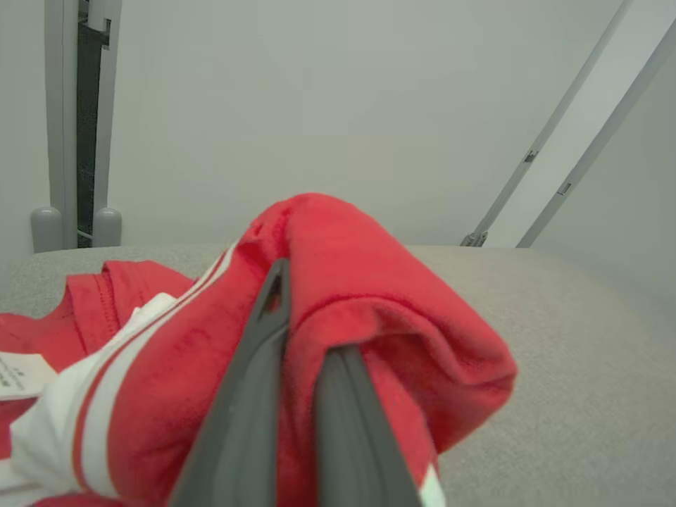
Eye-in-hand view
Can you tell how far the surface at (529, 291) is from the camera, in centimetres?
Roughly 50.3 cm

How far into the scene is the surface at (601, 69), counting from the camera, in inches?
Roughly 31.1 in

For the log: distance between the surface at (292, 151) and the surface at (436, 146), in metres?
Roughly 0.366 m

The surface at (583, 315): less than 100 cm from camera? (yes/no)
Yes

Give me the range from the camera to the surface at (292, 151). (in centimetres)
Roughly 60.9 cm

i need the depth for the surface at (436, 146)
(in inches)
Roughly 31.7 in

